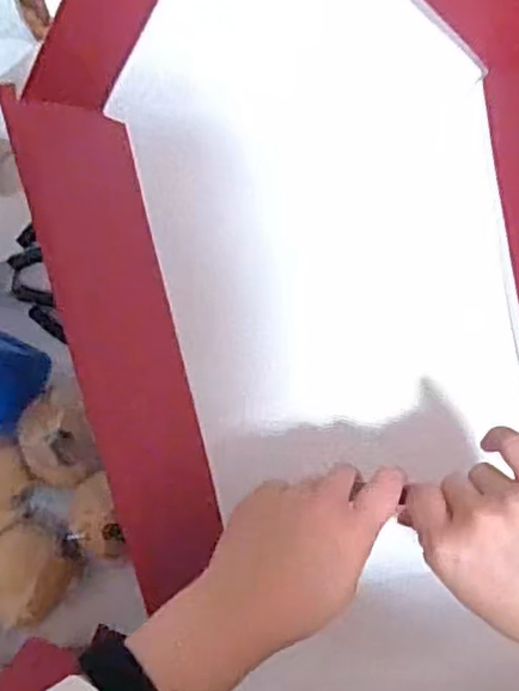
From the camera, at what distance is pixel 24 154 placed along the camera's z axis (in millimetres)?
471

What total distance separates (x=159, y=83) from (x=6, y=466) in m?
0.26

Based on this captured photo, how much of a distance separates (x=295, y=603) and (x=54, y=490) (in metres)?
0.22

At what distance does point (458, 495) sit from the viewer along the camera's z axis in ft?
1.18

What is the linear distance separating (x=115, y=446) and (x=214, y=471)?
73mm

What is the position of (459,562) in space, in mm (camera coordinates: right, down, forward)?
(95, 102, 328)

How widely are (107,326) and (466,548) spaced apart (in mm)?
259

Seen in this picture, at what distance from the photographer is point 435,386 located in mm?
500

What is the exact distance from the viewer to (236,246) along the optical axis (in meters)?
0.51

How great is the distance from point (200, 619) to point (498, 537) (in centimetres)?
14.7

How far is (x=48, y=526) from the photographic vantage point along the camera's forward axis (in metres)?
0.50

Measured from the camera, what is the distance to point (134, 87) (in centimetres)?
50.6

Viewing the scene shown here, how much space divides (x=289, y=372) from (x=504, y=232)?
17.2cm

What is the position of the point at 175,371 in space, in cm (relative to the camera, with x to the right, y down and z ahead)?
(-5.3, 2.0, 50.0)

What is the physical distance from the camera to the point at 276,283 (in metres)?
0.51

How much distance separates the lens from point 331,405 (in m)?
0.51

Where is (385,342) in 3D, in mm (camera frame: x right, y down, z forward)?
(88, 0, 509)

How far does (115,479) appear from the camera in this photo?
45.4cm

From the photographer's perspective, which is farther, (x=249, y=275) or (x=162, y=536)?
(x=249, y=275)
